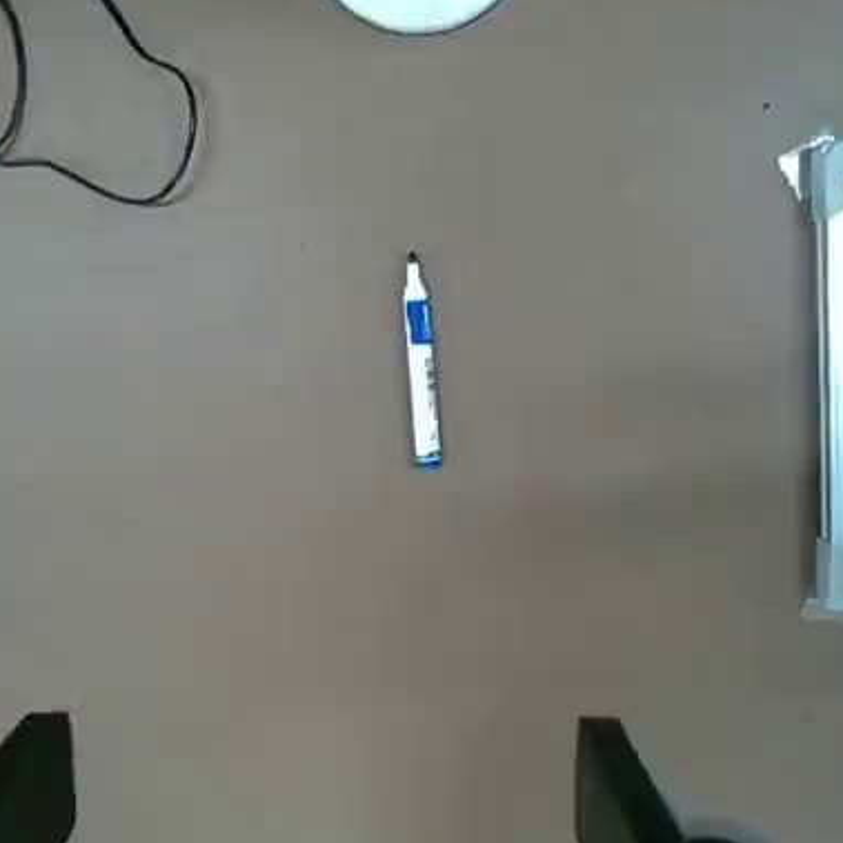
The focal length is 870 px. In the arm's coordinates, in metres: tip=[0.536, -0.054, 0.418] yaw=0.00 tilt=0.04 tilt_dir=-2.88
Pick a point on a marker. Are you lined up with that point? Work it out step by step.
Marker: at (412, 299)
Going straight down, the gripper lands at: (397, 441)
Gap right in the image ≈ 0.009 m
Gap up in the image ≈ 0.092 m
Image right, in the arm's axes = (cos(yaw), sin(yaw)) = (cos(0.00), sin(0.00)) = (1.000, 0.000)
Image up, in the arm's axes = (-sin(yaw), cos(yaw)) = (0.000, 1.000)
Move = gap right × image right + gap up × image up = 0.009 × (1.000, 0.000) + 0.092 × (0.000, 1.000) = (0.009, 0.092) m
Goal = tip + move = (0.536, -0.054) + (0.009, 0.092) = (0.545, 0.038) m
Length of the move = √(0.009² + 0.092²) = 0.092 m
Lined up (within 0.02 m)? 0.092 ≥ 0.02, so no
